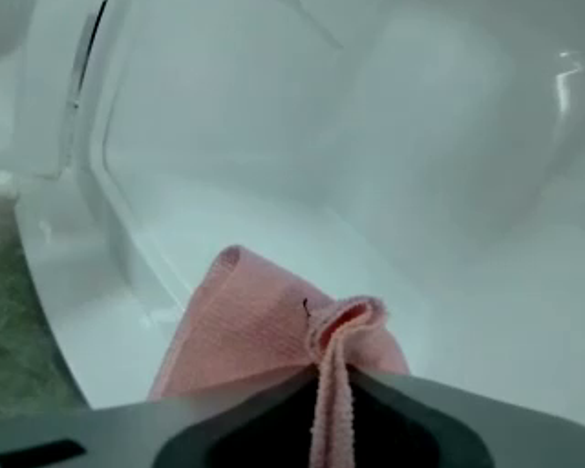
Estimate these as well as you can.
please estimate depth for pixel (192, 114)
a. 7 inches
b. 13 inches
a. 7 inches
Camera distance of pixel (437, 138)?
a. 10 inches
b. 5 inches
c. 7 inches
c. 7 inches
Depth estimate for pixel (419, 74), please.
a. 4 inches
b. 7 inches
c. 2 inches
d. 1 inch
b. 7 inches
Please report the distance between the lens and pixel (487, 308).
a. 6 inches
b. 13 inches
a. 6 inches
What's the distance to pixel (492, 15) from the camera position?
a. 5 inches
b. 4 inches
a. 5 inches
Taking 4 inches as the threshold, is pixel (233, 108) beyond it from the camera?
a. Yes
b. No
a. Yes
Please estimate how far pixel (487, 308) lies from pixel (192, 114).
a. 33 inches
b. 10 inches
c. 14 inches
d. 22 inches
b. 10 inches
